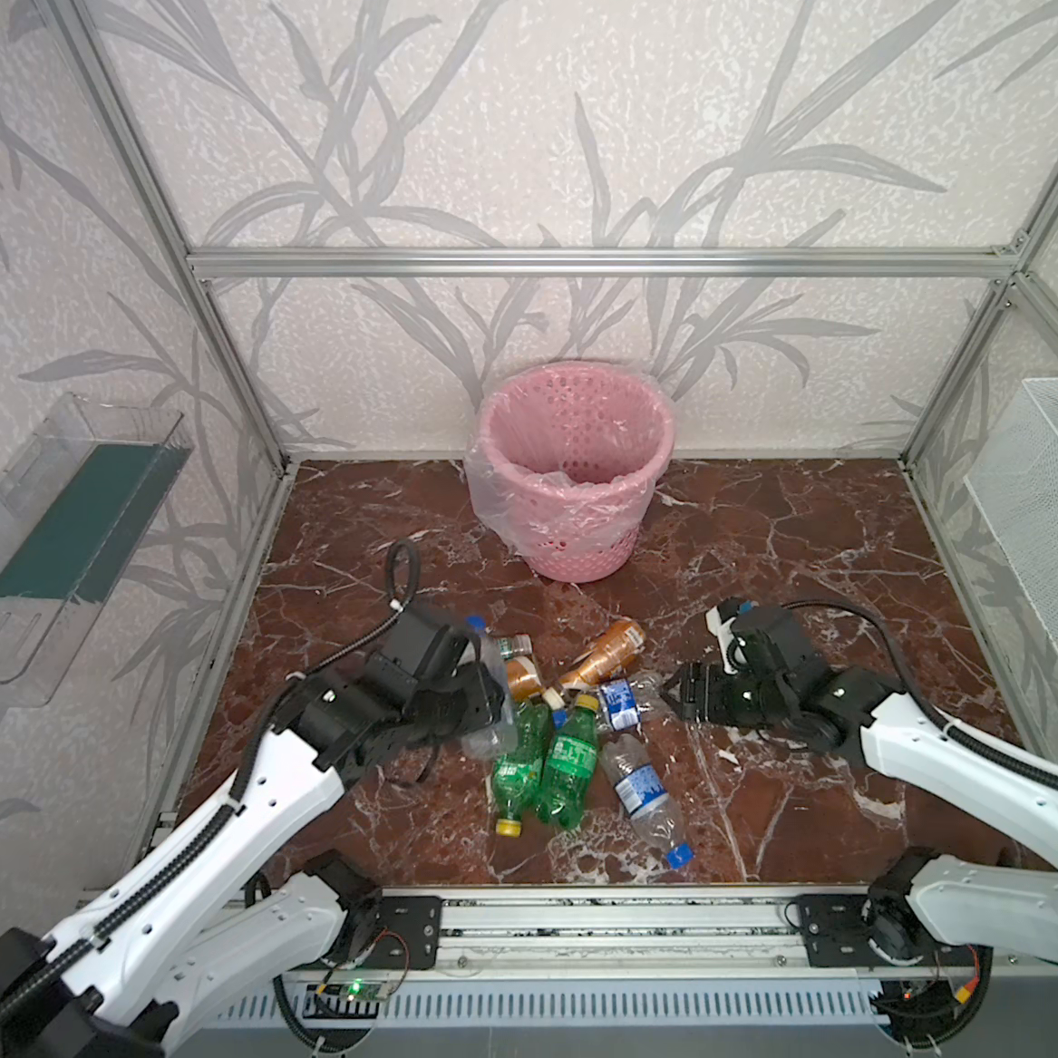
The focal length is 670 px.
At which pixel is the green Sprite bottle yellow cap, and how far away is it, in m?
(572, 752), 0.824 m
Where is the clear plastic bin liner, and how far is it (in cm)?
(567, 459), 111.8 cm
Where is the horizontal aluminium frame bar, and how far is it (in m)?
(199, 263), 0.963 m
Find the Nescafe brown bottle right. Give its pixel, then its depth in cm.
(613, 651), 92.9 cm
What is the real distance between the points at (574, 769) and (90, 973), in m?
0.516
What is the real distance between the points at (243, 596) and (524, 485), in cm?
54.6
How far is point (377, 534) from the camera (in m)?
1.134
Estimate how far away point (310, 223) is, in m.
0.948
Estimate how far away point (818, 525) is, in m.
1.151
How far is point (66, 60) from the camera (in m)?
0.757
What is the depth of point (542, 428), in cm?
103.7
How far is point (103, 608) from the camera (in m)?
0.652
